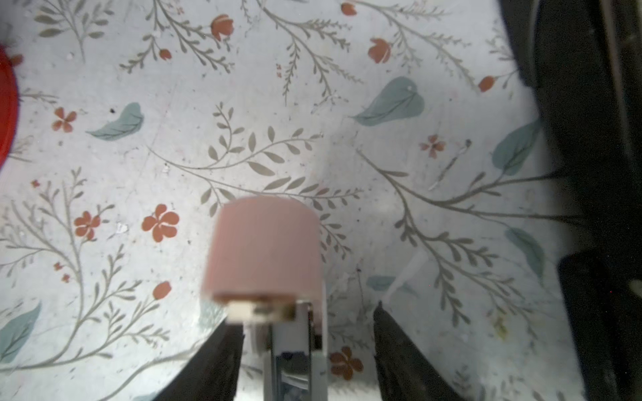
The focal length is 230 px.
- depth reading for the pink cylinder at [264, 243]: 36 millimeters.
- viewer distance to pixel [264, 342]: 82 millimeters.
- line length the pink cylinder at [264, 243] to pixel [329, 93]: 90 millimeters.
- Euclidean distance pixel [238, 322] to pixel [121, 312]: 61 millimeters.
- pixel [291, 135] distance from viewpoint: 107 millimeters.
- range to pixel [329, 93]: 107 millimeters.
